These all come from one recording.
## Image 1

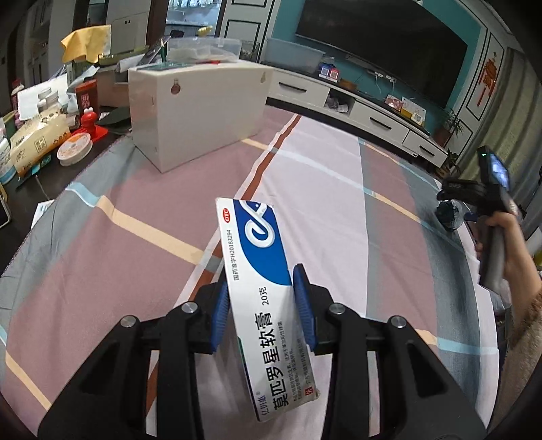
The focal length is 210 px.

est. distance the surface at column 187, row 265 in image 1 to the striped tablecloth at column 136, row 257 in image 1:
46 millimeters
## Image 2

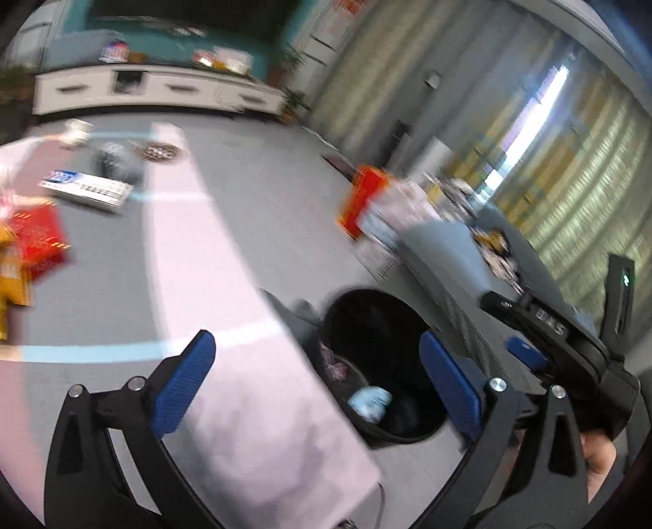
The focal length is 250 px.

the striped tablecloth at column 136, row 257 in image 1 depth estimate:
147 millimeters
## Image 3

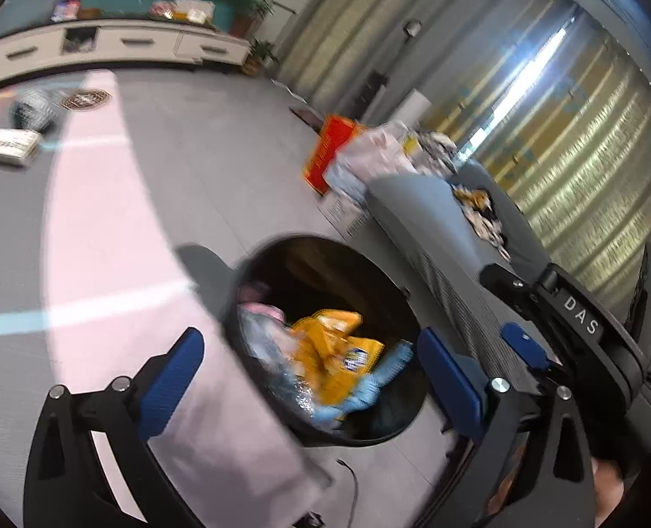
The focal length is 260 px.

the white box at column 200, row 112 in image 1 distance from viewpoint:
202 millimeters
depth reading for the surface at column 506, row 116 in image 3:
1195 millimeters
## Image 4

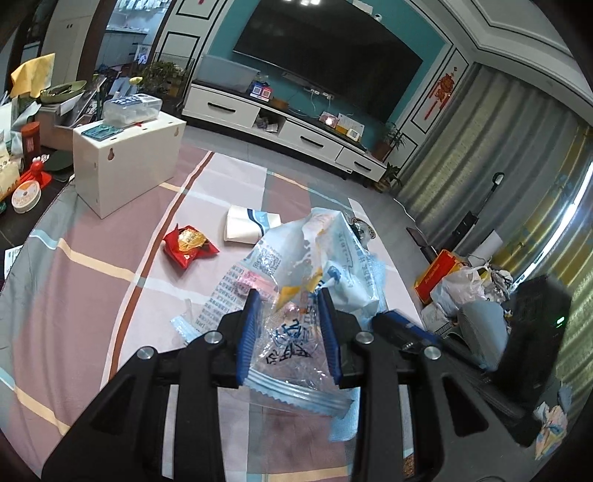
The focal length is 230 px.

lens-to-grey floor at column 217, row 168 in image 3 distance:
913 millimeters
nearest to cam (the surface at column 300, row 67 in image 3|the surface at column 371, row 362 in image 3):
The surface at column 371, row 362 in image 3
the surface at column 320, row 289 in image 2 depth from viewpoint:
922 millimeters
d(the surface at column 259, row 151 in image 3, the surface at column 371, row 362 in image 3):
1137 millimeters
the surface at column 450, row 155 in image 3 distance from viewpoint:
1149 millimeters
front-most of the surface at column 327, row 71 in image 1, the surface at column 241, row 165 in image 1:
The surface at column 241, row 165 in image 1
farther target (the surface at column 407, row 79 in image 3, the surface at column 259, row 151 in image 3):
The surface at column 407, row 79 in image 3
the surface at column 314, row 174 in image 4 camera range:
1956 millimeters
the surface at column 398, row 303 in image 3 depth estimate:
308 millimeters
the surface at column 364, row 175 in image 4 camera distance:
2248 millimeters
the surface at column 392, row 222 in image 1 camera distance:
255 millimeters
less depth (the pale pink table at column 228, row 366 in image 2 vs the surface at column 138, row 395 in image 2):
The surface at column 138, row 395 in image 2
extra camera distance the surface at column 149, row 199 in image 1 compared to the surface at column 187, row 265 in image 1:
34 millimeters
